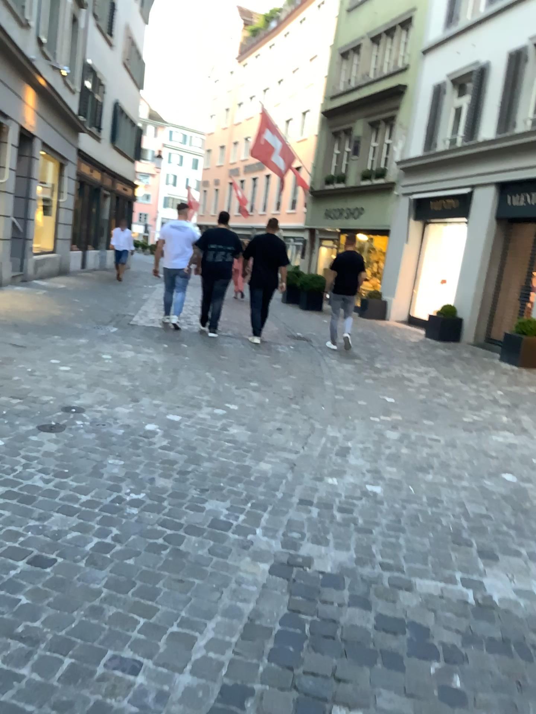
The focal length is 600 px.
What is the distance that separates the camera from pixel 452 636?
213cm

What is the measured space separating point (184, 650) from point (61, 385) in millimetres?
3125

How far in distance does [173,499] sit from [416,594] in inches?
48.4

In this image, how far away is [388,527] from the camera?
2.98 meters

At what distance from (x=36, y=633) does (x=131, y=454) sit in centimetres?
162

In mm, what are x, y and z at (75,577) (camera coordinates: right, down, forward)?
(-696, 829, 2174)

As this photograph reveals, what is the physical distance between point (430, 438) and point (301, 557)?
2403 mm

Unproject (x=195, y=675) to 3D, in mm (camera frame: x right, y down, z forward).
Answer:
(-215, 980, 1800)

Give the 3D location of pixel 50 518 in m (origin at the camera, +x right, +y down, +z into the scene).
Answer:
(-0.93, 0.73, 2.56)

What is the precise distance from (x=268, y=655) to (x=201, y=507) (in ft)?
3.53

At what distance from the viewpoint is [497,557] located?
2.77 metres

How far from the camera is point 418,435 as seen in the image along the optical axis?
4.73m

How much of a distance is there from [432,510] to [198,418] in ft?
6.04

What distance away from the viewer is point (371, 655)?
197 centimetres

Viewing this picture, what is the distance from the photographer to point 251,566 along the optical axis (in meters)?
2.45

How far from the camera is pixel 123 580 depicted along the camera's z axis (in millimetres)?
2209

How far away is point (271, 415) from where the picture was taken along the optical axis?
189 inches

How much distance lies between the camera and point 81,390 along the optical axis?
4582 mm
